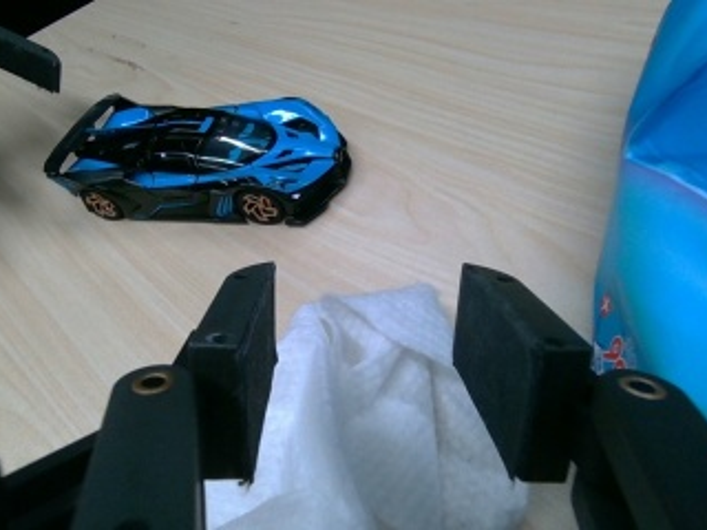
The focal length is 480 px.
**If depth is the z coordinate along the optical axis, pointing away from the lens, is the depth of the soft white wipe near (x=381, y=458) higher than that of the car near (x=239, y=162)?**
no

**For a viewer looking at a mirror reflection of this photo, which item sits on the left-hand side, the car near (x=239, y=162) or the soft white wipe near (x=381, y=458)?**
the soft white wipe

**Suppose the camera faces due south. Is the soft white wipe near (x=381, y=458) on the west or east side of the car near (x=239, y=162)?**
west

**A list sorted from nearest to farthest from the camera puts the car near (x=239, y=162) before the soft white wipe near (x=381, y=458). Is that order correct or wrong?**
wrong

